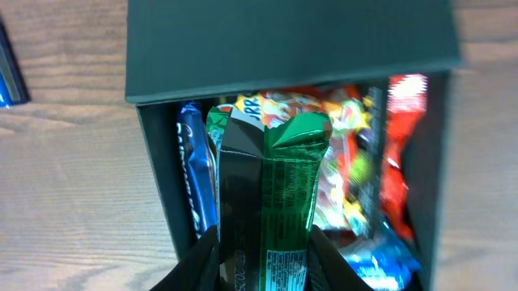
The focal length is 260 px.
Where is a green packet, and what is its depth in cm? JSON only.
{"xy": [269, 158], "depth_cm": 7.4}
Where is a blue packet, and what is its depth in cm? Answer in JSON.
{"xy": [197, 157], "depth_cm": 20.8}
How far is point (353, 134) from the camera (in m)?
0.184
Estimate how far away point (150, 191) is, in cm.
28.8
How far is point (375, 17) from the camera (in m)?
0.152
